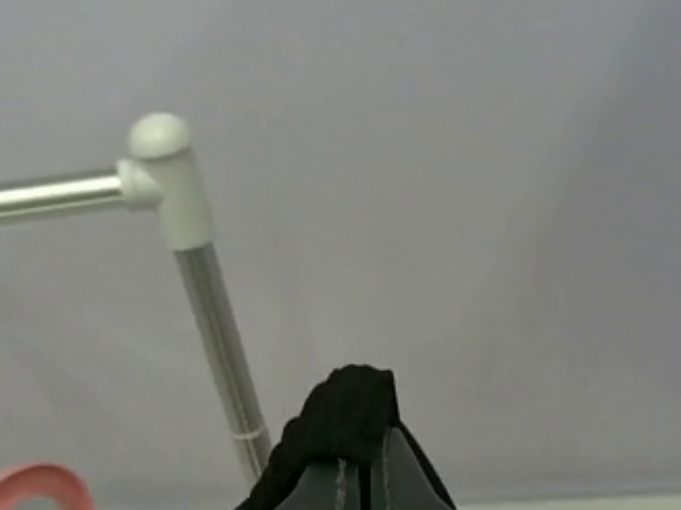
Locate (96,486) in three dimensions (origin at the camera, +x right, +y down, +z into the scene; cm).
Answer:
(-27.5, 26.1, 90.7)

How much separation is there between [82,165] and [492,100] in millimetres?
347

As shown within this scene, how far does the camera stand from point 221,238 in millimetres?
742

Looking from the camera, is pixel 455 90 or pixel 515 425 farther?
pixel 515 425

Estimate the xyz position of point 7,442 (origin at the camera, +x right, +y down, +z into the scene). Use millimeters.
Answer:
(-360, 203, 878)

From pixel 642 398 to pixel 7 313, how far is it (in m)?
0.636

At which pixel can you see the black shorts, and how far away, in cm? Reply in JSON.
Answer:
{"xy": [350, 400], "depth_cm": 14.3}

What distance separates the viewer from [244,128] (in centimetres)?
68.8

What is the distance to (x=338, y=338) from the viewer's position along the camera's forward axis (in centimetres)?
79.2

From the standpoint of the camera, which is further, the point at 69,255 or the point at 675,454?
the point at 675,454

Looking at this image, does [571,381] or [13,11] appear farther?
[571,381]

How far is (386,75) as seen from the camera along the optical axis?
2.173ft

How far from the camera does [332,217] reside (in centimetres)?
72.7

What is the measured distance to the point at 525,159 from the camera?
0.693 metres

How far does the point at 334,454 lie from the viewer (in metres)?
0.124

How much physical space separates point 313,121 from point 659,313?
14.67 inches

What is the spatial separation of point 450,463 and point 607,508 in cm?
17.2

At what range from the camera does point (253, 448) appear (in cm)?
46.9
